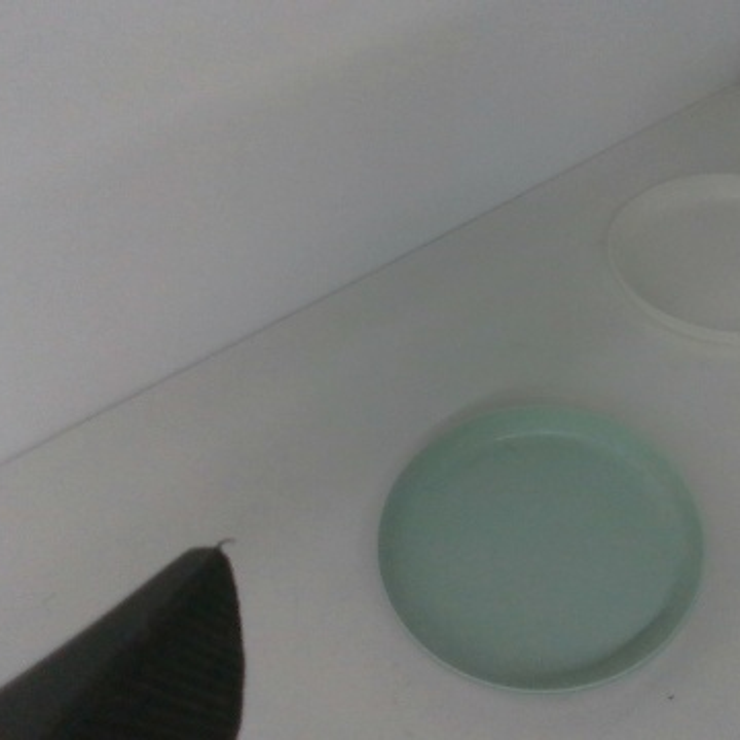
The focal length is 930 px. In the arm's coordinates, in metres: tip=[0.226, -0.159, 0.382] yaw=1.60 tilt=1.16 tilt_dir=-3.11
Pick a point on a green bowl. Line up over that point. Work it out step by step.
Green bowl: at (541, 545)
Going straight down, the gripper lands: below the picture
Error right in the picture ~ 0.013 m
Error up in the picture ~ 0.250 m
Picture right, in the arm's axes = (cos(yaw), sin(yaw)) = (cos(1.60), sin(1.60)) = (-0.029, 1.000)
Picture up, in the arm's axes = (-sin(yaw), cos(yaw)) = (-1.000, -0.029)
Move = error right * picture right + error up * picture up = 0.013 * (-0.029, 1.000) + 0.250 * (-1.000, -0.029) = (-0.250, 0.006) m
New position = tip + move = (0.226, -0.159) + (-0.250, 0.006) = (-0.024, -0.153) m
Distance to move = sqrt((-0.250)**2 + 0.006**2) = 0.250 m
Lined up before the move (within 0.02 m)? 0.250 >= 0.02, so no
